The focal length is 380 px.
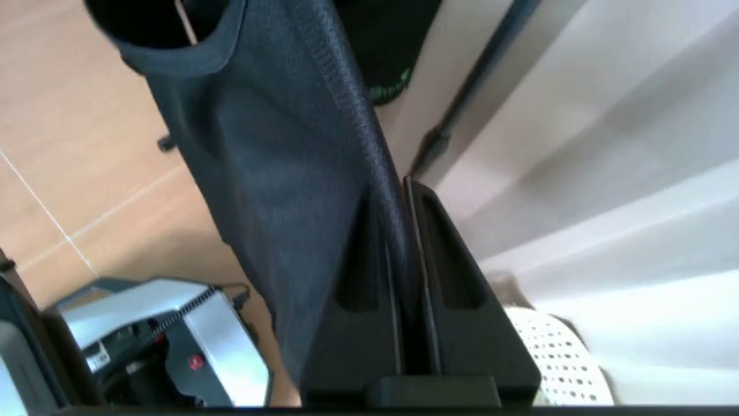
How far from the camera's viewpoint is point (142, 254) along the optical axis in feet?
3.474

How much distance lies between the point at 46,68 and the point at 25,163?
1.108ft

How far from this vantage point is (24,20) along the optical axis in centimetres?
123.0

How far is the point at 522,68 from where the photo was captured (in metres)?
0.576

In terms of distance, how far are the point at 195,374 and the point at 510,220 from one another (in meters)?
0.787

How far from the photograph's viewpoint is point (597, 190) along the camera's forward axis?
615mm

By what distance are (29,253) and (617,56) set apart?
4.563ft

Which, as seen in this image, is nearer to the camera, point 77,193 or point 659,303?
point 659,303

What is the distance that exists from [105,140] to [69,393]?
1.041 meters

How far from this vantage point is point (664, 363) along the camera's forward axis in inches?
29.15

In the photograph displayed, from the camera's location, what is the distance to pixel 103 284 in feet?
2.802

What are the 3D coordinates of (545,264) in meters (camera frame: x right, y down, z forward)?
(0.411, 0.127, 0.848)

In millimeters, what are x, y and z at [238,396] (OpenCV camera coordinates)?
(-275, 406, 798)

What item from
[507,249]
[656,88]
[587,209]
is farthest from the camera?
[507,249]

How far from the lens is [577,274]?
0.786 meters

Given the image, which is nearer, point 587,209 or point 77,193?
point 587,209

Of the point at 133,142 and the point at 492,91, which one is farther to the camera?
the point at 133,142

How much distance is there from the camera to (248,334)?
85.2 centimetres

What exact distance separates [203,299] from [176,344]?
113 millimetres

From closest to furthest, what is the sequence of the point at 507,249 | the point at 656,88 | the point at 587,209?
the point at 656,88 → the point at 587,209 → the point at 507,249

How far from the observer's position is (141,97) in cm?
121.4

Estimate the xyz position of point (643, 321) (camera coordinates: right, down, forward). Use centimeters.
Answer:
(54.2, 22.1, 71.6)

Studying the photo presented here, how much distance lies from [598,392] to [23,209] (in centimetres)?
161.9
